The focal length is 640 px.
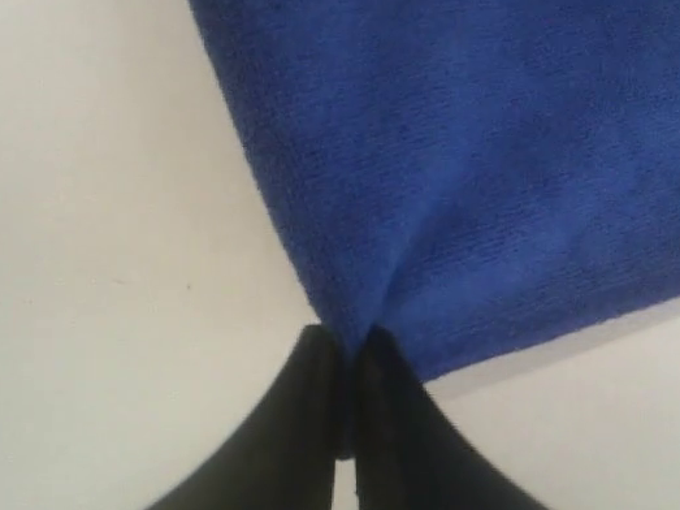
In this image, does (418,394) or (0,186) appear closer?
(418,394)

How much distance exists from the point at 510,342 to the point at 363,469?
0.242 feet

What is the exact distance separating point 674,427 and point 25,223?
0.166m

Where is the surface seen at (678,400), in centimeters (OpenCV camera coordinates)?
(8.5, 3.6, 16.5)

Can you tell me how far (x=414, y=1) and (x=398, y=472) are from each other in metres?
0.112

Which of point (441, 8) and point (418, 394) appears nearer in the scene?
point (418, 394)

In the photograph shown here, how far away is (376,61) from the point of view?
147 millimetres

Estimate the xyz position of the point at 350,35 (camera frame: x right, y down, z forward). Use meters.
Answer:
(0.002, -0.051, 0.146)

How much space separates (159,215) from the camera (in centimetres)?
15.3

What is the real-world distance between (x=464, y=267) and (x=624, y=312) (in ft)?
0.140

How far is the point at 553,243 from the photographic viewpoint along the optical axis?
15.5cm

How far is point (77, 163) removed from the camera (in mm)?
150

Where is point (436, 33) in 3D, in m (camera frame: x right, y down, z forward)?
(0.023, -0.052, 0.148)

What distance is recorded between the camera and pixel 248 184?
0.499 feet

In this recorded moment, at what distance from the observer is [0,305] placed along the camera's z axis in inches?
6.07

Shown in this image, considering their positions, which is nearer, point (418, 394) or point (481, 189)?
point (418, 394)

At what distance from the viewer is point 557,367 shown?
163 mm

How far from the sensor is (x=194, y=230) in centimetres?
15.4

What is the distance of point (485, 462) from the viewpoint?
7.7 centimetres

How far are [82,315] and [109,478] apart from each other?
40 millimetres
